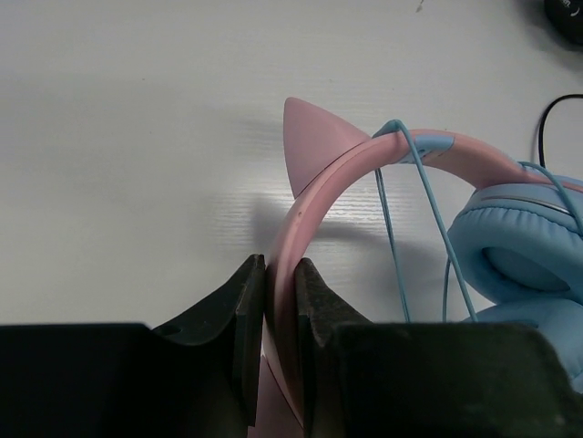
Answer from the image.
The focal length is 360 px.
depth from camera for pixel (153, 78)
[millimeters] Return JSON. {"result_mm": 258}
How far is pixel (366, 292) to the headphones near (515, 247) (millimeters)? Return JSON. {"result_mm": 111}
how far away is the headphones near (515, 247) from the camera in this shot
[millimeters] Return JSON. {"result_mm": 164}
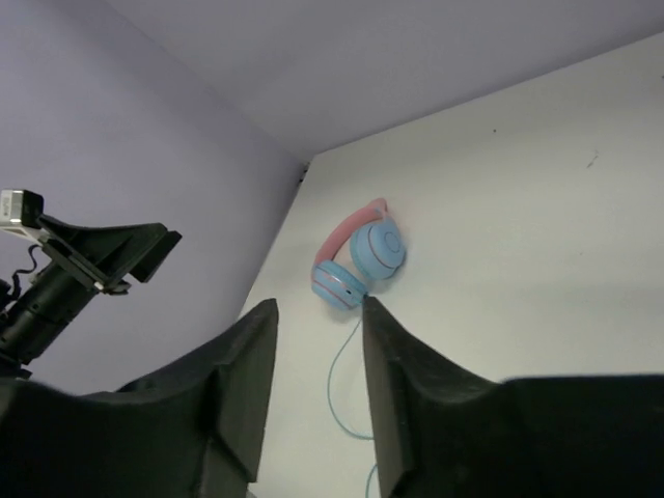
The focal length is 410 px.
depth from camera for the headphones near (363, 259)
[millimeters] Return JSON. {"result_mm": 586}
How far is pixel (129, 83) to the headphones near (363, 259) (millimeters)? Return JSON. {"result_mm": 617}
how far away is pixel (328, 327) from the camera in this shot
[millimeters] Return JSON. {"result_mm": 655}
